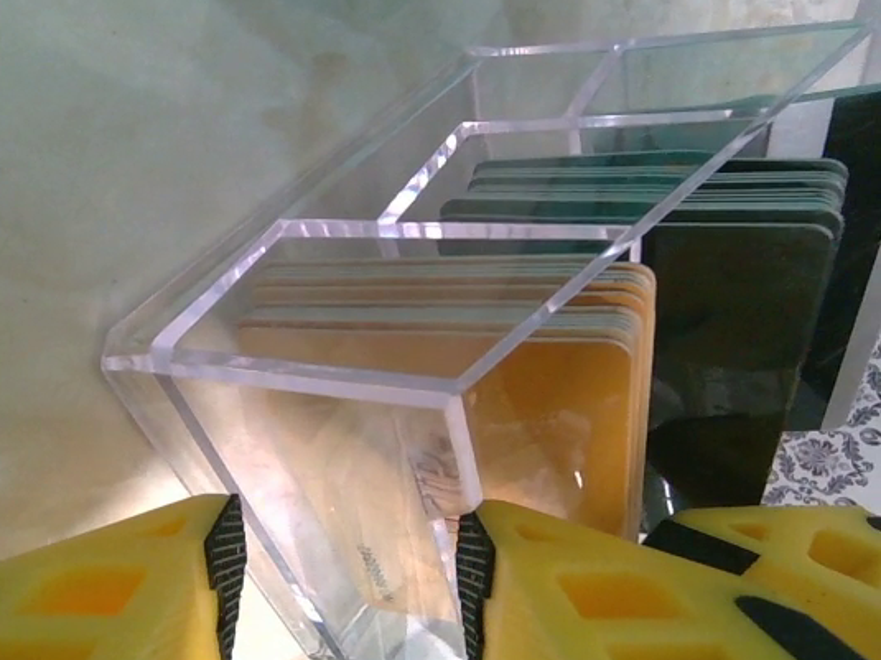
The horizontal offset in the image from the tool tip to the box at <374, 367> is 3 mm to the right.
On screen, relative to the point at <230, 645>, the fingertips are higher.
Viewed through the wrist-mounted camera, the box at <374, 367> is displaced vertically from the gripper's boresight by 29 mm up.
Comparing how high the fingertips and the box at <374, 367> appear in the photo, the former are lower.
